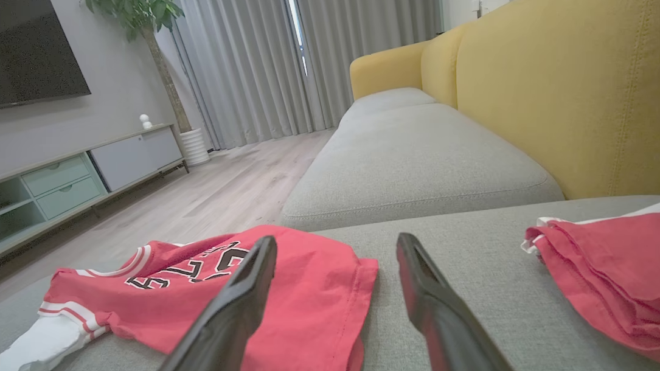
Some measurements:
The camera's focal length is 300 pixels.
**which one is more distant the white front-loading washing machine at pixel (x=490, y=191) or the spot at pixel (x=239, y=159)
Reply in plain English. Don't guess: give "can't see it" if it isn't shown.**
can't see it

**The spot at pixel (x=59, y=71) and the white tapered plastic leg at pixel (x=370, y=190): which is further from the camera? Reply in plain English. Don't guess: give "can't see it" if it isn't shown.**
can't see it

